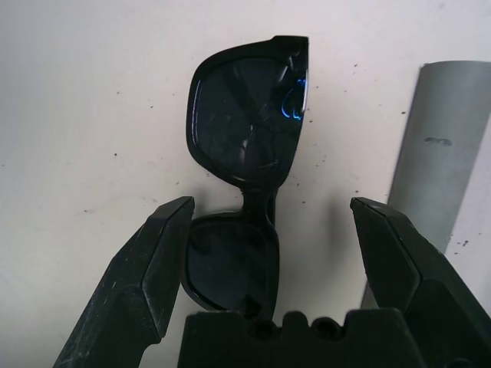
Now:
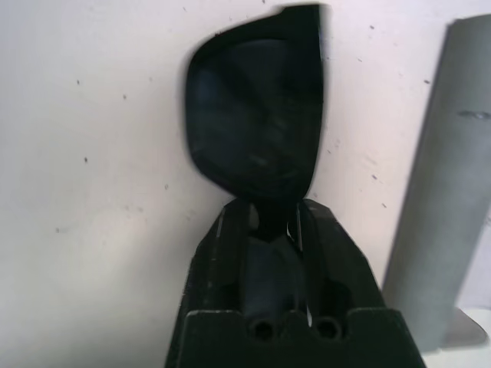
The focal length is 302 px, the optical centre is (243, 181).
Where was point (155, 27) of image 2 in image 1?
[181, 55]
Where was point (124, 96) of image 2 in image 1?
[150, 106]
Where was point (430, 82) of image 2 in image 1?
[405, 113]
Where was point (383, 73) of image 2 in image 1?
[365, 103]
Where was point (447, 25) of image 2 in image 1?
[420, 68]
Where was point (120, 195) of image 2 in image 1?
[139, 186]
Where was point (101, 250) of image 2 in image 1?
[117, 233]
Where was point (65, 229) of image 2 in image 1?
[90, 211]
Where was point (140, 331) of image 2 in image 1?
hidden
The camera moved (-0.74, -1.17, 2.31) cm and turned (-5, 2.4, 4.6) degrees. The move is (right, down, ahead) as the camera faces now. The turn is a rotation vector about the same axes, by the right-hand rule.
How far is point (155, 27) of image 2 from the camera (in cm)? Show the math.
In image 1: (181, 55)
Lens distortion: small
Corrected for the turn = (181, 55) rotated by (5, -2.4, -4.6) degrees = (153, 28)
Parallax in x = 153 - 155 = -2 px, too small to triangulate
Depth by eye ≈ 10.5 cm
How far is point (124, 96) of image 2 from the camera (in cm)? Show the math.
In image 1: (150, 106)
Lens distortion: small
Corrected for the turn = (150, 106) rotated by (5, -2.4, -4.6) degrees = (126, 85)
Parallax in y = 85 - 96 = -11 px
Pixels from centre = 85 - 181 = -96 px
Depth = (focal length · move down - pixels from centre · move ahead) / parallax = (302 · (-1.17) - (-96) · 2.31) / (-11) = (-353.34 - (-221.76)) / (-11) = -131.58 / (-11) = 12.0 cm
